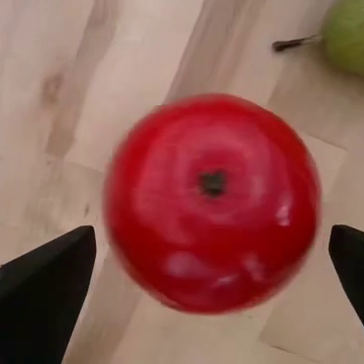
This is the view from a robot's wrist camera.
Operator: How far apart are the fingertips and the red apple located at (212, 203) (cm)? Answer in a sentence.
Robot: From the fingertips, the distance to the red apple located at (212, 203) comes to 2.6 cm.
